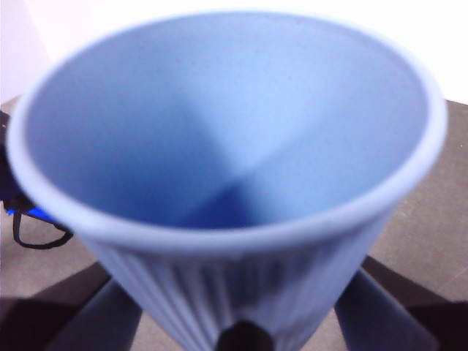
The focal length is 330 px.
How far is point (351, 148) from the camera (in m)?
0.10
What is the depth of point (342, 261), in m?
0.06
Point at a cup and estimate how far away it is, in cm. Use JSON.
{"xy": [229, 155], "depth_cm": 12.6}
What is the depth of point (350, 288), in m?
0.10
